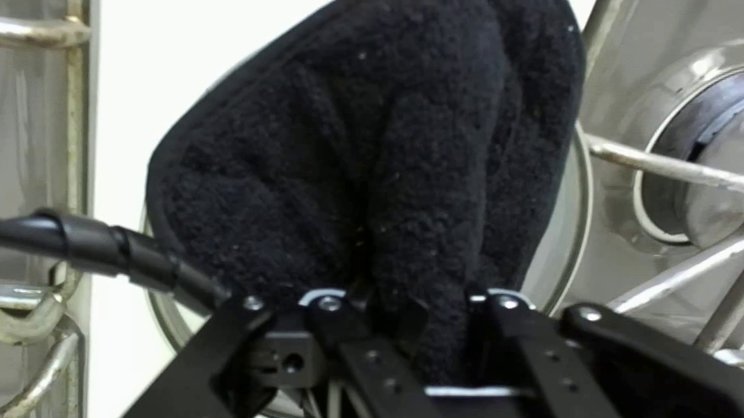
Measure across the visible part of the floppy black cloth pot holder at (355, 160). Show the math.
True span ≈ 10.5 cm
Edges: (240, 66), (550, 218)
Apparent span = √((550 - 240)² + (218 - 66)²) = 345 px
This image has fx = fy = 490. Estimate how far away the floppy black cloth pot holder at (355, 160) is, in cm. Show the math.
Distance = focal length · true span / apparent span = 490 · 10.5 / 345 = 14.9 cm
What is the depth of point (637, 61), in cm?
20.9
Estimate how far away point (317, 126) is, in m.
0.136
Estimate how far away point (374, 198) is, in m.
0.135
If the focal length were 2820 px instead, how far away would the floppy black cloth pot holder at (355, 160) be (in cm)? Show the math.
Distance = focal length · true span / apparent span = 2820 · 10.5 / 345 = 85.8 cm
